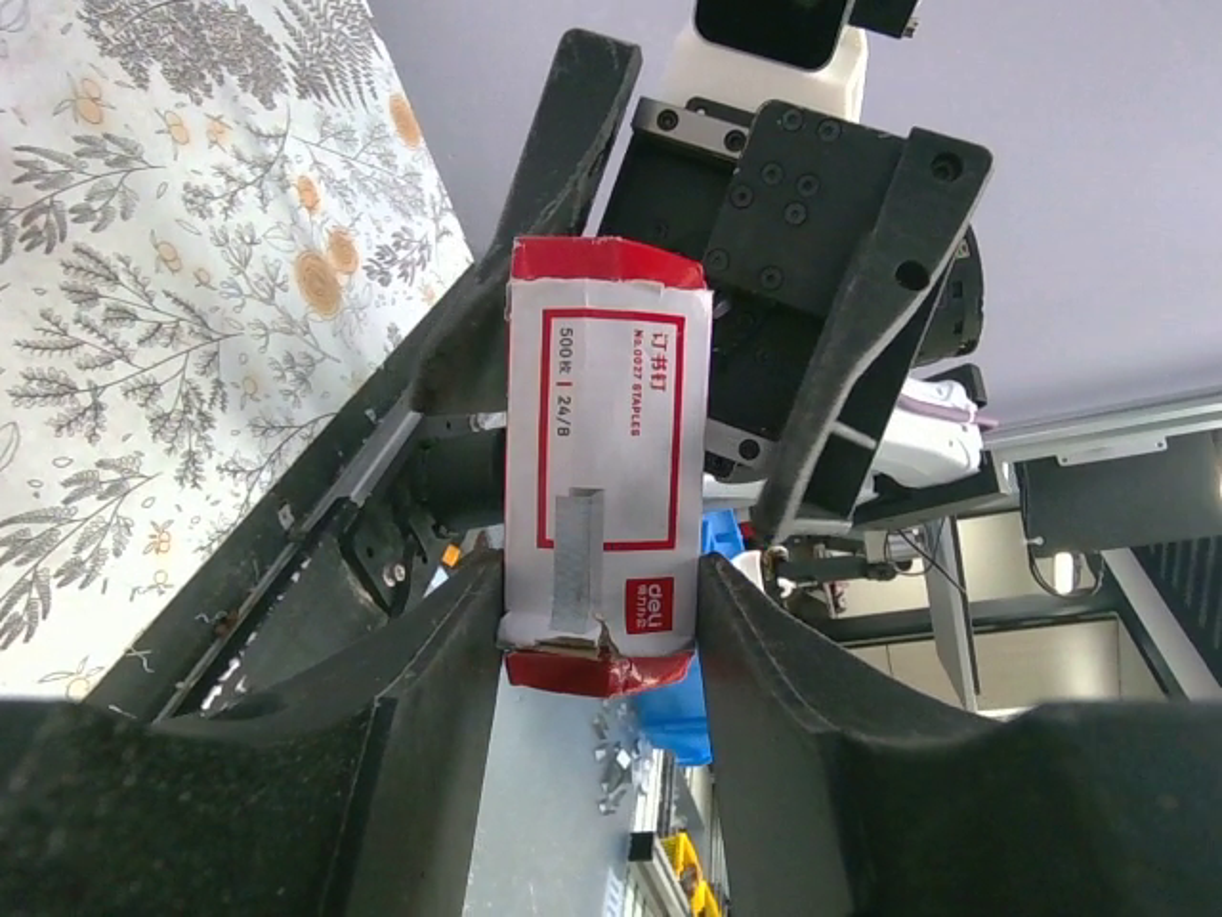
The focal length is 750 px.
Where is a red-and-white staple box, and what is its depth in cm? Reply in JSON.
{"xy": [604, 383], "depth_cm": 13.7}
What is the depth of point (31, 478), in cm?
25.7
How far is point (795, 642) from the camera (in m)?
0.095
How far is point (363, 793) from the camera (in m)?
0.067
